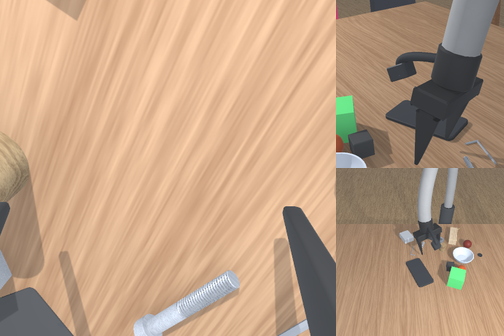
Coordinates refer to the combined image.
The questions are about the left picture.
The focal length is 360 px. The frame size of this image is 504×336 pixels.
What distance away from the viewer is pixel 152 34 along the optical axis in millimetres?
118

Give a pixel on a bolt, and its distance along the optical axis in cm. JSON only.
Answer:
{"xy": [184, 308], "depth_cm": 15.5}

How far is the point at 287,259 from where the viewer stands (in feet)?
0.477

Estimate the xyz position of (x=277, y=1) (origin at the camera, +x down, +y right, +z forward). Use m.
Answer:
(-0.049, 0.032, 0.107)

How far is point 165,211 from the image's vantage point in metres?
0.146

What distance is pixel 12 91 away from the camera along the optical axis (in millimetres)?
136

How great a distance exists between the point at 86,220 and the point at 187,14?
0.091 metres

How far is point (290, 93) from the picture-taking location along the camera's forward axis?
0.118m

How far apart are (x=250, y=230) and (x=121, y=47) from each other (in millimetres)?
83

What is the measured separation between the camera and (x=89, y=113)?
13.4 cm

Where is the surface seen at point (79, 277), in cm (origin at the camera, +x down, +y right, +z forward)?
(5.1, -4.2, 17.1)

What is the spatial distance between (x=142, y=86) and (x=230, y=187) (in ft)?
0.160

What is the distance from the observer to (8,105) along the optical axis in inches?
5.45

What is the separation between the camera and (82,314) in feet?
0.596
